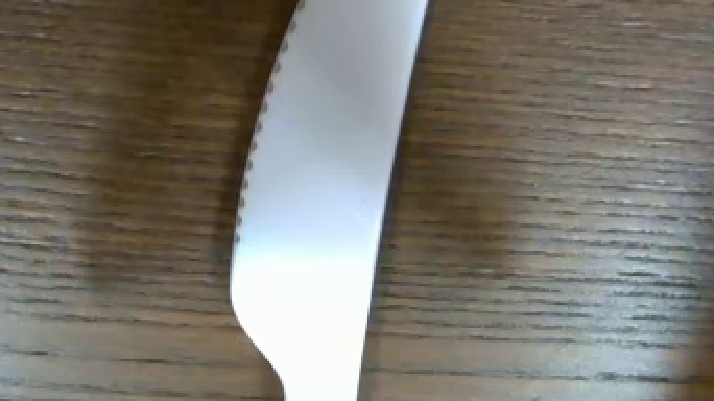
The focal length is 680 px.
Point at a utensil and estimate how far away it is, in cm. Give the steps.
Location: (330, 113)
Edges: (242, 193), (382, 216)
Size in pixels = √((382 − 242)² + (216 − 193)²) = 142 px
True size ≈ 2.1 cm
Depth = focal length × true size ÷ size in pixels = 680 × 2.1 ÷ 142 = 10.1 cm
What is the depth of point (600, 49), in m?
0.095
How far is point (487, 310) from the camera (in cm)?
11.3
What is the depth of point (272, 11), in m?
0.093
